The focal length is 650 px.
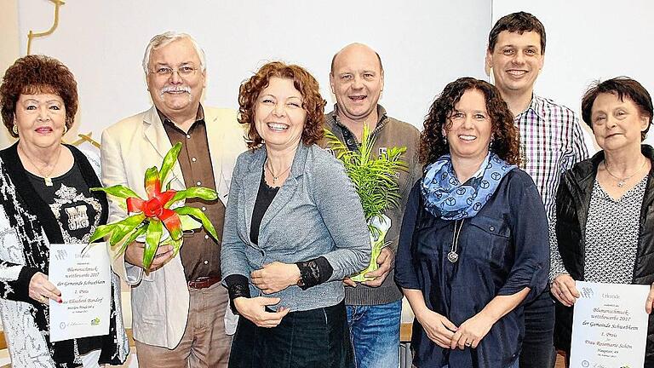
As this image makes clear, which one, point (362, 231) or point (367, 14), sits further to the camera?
point (367, 14)

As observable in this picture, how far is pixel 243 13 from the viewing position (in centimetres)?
445

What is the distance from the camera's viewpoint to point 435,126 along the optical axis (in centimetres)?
247

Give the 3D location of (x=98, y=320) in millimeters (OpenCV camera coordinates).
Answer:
(-862, 515, 2443)

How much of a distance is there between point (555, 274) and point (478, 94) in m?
0.79

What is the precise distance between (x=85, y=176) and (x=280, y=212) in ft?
2.83

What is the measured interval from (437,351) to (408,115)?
96.0 inches

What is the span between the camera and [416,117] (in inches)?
177

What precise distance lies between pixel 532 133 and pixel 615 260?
2.13 ft

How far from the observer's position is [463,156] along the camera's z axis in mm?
2350

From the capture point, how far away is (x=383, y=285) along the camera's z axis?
9.03 feet

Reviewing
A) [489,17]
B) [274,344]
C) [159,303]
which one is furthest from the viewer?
[489,17]

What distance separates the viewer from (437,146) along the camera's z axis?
2516mm

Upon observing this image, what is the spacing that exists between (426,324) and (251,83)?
106 centimetres

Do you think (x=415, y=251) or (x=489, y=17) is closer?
(x=415, y=251)

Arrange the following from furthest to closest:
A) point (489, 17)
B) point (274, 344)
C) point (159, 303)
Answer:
1. point (489, 17)
2. point (159, 303)
3. point (274, 344)

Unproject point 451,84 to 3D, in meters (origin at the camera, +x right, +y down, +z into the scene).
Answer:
(0.46, -0.37, 2.41)

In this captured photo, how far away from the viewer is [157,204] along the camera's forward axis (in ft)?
7.47

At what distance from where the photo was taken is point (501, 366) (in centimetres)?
225

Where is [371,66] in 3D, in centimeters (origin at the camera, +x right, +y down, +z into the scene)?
(20, -52, 286)

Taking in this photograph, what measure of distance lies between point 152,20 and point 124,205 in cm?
245

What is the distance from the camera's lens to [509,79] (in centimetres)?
283

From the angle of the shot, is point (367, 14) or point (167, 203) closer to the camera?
point (167, 203)
